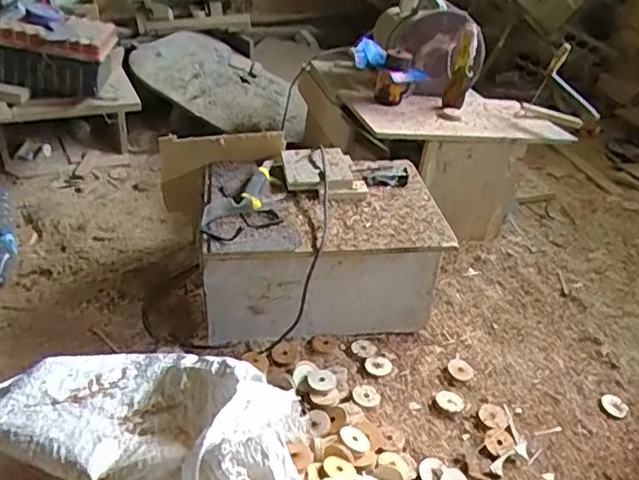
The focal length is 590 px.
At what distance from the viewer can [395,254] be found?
3.796 ft

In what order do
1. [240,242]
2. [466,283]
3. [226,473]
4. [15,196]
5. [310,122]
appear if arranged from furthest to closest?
[310,122], [15,196], [466,283], [240,242], [226,473]

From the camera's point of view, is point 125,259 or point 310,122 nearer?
point 125,259

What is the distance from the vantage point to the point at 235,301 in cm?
120.4

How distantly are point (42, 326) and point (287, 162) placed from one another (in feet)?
2.071

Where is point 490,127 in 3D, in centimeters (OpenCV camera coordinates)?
(46.7, -30.8, 160.9)

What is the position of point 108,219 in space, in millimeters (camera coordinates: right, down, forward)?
(-622, -61, 1742)

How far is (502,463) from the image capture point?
1.028m

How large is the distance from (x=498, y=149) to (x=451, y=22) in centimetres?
40.9

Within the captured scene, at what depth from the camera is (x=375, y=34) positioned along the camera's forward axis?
6.992ft

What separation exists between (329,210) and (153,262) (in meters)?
0.585

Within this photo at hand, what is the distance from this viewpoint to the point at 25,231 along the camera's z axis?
1.650 metres

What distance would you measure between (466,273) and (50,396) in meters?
1.063

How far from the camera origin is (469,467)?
3.310 feet

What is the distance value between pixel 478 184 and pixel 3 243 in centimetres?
124.5

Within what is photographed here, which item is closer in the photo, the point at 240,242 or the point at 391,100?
the point at 240,242

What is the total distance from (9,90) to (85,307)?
0.932m

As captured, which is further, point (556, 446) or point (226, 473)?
point (556, 446)

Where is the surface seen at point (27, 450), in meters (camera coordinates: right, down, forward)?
(-0.386, 0.278, 0.778)

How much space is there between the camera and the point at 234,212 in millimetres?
1127

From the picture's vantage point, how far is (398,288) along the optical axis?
1.224 metres

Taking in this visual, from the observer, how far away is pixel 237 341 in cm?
126.0

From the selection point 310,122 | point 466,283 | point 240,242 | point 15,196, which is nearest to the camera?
point 240,242
